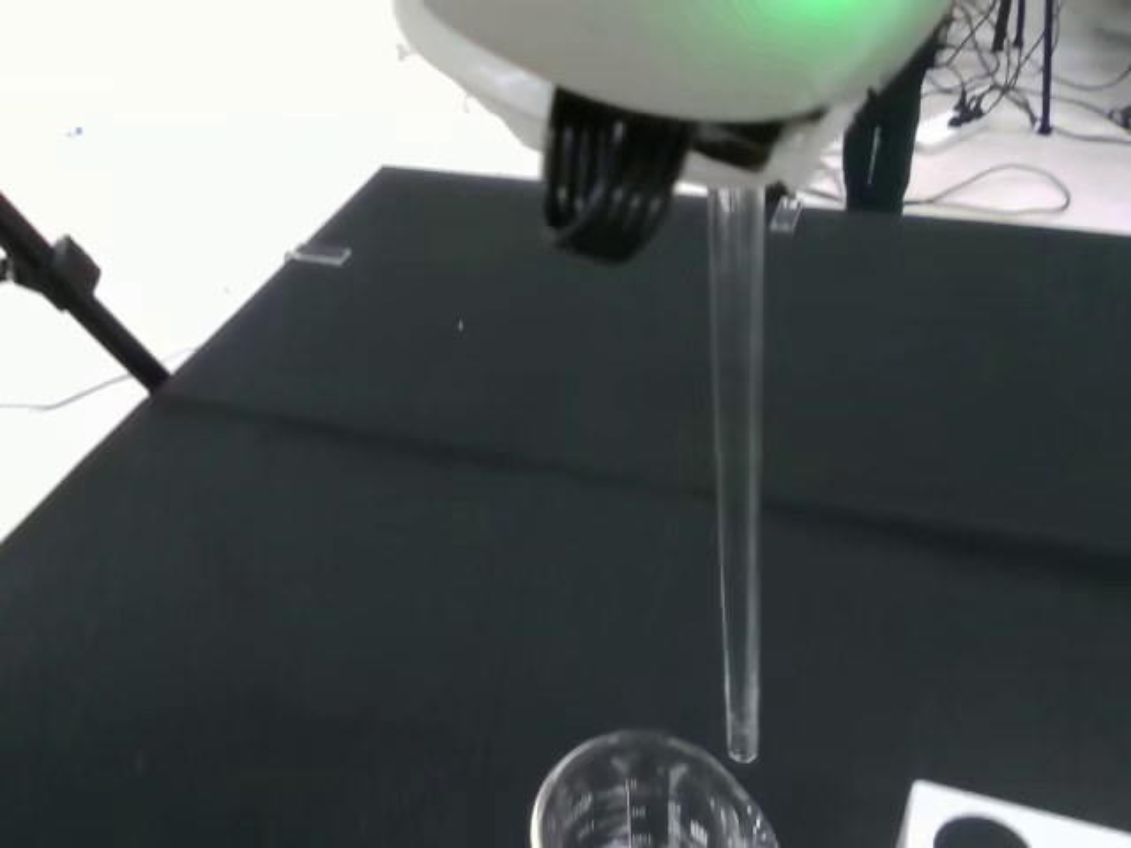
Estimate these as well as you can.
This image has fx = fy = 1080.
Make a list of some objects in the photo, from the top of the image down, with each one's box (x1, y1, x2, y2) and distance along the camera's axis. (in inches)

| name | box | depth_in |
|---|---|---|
| black tripod | [0, 193, 170, 394] | 26.4 |
| clear glass beaker | [530, 731, 778, 848] | 14.7 |

